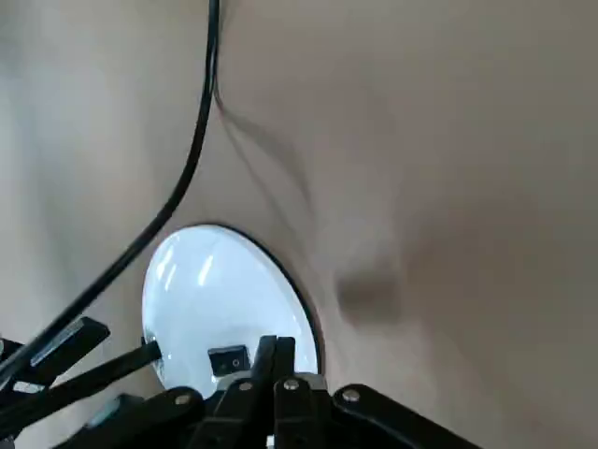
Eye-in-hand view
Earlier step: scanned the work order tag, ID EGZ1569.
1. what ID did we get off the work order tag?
The work order tag ID was EGZ1569.
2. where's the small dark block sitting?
It's on the white plate-like disc, near the gripper.
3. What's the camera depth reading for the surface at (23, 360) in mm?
Its depth is about 186 millimetres.
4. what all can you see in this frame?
A white plate-like disc, a small dark block, a black cable and black gripper parts over a beige surface.
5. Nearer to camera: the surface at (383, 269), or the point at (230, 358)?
the surface at (383, 269)
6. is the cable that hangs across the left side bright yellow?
No, it's black.
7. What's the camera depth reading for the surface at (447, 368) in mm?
The camera is 152 millimetres from the surface at (447, 368).
